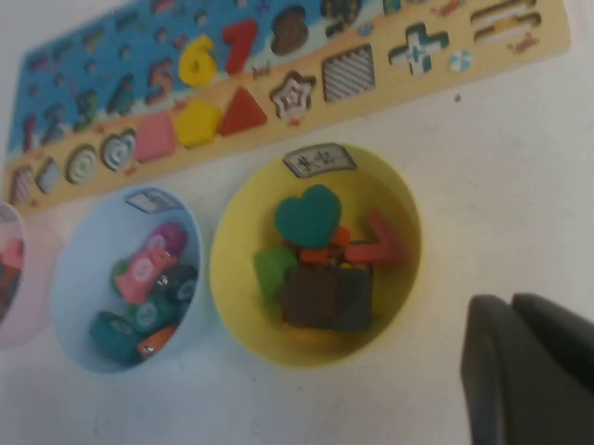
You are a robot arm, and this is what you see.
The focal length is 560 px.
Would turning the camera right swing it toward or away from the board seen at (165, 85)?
Away from.
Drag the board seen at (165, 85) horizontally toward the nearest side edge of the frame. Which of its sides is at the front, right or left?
Left.
